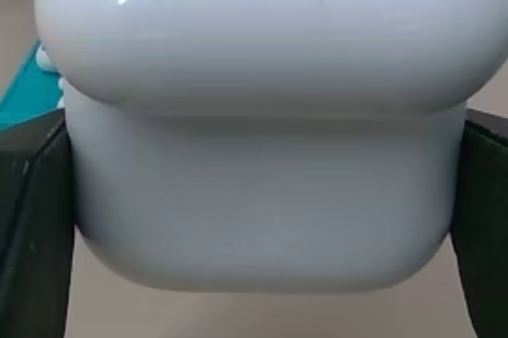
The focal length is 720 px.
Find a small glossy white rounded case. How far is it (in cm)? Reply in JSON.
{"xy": [271, 75], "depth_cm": 7.0}
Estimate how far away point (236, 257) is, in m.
0.089
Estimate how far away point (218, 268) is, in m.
0.090
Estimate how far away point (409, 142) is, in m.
0.081
